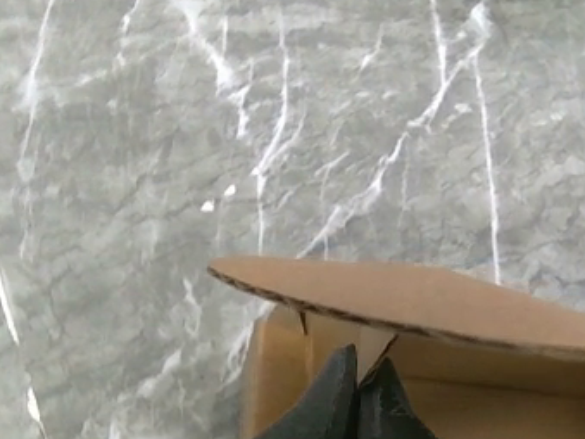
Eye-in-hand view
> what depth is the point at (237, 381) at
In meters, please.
0.226 meters
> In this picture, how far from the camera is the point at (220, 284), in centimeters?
23.5 centimeters
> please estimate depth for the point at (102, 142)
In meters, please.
0.239 meters
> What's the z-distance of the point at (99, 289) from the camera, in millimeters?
221 millimeters
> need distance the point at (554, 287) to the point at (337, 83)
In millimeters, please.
131 millimeters
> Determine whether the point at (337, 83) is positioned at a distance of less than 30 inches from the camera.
Yes
